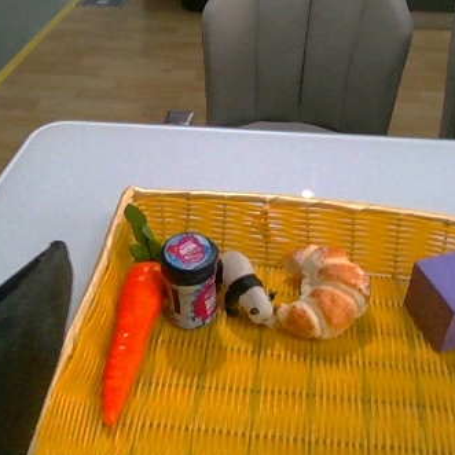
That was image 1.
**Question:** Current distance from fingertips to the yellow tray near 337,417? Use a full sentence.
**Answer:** The distance separating the yellow tray near 337,417 from the fingertips is 38.5 centimeters.

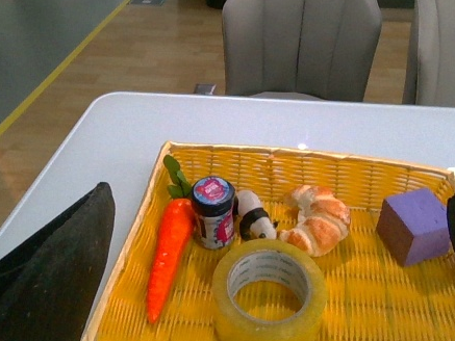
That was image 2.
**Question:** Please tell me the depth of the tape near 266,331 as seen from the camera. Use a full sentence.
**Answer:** The tape near 266,331 has a depth from the camera of 36.0 centimeters.

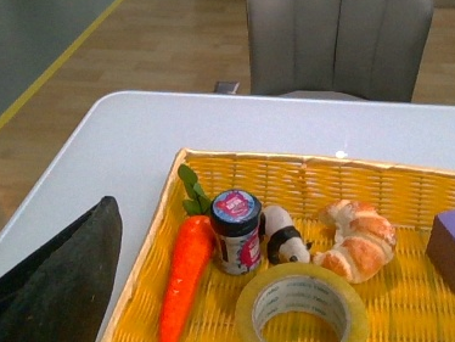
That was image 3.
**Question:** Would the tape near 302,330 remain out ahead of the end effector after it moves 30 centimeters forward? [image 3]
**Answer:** No

